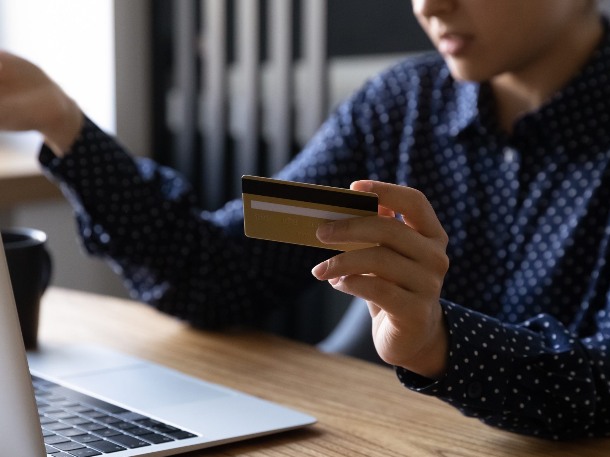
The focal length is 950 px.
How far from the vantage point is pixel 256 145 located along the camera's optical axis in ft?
5.74

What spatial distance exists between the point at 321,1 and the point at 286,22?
101mm

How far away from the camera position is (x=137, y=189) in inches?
45.2

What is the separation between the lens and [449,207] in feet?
4.08

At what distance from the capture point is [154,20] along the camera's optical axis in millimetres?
1854

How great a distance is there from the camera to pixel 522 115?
1152 mm

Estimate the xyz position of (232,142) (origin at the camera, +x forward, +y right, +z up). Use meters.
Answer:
(1.84, -0.14, 0.17)

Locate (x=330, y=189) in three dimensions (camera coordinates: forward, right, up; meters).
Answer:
(0.62, 0.02, 0.03)

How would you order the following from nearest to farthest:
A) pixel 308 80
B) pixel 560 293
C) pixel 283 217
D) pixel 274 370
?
pixel 283 217 < pixel 274 370 < pixel 560 293 < pixel 308 80

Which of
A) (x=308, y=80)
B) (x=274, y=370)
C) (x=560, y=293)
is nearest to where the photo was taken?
(x=274, y=370)

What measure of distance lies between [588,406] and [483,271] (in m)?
0.43

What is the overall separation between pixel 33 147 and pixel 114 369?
1.09 meters

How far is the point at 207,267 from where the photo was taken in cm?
118

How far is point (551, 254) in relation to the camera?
1136 mm

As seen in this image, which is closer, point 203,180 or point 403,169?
point 403,169

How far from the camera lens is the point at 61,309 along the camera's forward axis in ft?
3.77

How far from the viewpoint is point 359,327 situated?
128cm

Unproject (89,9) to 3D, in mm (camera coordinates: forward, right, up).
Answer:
(1819, -410, 418)

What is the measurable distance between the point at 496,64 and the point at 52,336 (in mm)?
581

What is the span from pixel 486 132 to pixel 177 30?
838mm

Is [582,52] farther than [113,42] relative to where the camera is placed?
No

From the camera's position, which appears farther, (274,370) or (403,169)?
(403,169)

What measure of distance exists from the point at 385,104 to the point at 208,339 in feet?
1.47
